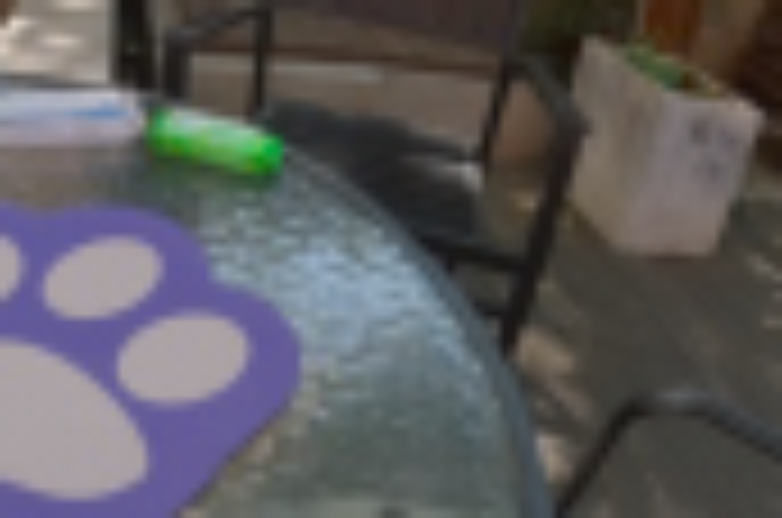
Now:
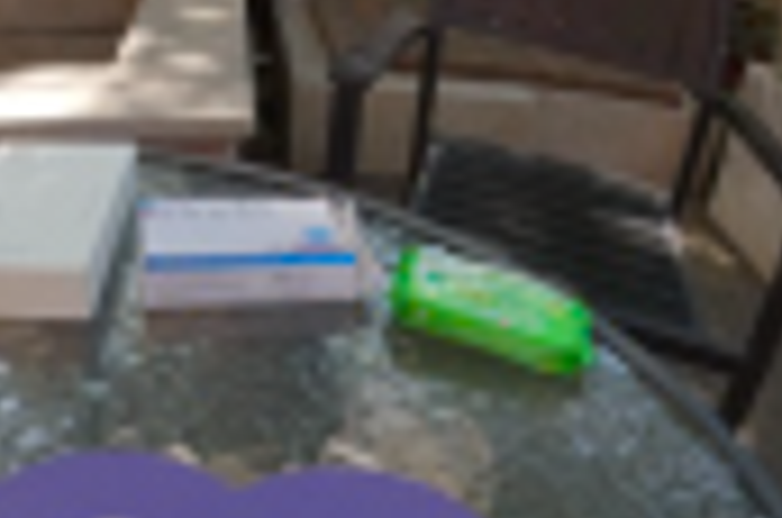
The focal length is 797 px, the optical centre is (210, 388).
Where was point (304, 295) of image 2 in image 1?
[96, 138]
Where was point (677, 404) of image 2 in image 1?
[340, 190]
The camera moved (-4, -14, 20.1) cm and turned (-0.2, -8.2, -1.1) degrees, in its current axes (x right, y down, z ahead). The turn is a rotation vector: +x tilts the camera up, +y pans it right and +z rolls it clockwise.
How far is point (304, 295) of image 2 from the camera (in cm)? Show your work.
Same point in image 1: (96, 138)
Lens distortion: too large to triangulate
Depth: about 35.6 cm
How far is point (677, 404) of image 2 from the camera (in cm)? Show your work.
Same point in image 1: (340, 190)
Lens distortion: too large to triangulate
Depth: about 30.6 cm
